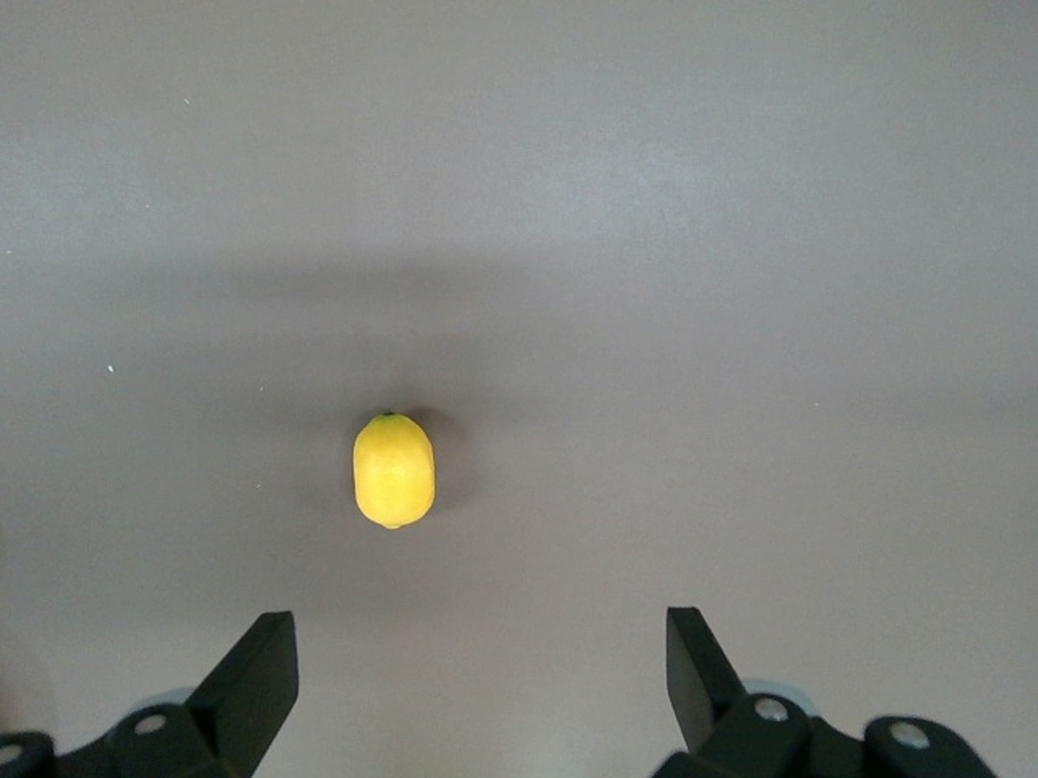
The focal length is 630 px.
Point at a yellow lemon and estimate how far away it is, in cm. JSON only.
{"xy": [394, 470], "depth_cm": 45.1}
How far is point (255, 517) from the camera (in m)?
0.523
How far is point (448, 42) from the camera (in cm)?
43.6
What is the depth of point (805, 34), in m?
0.437
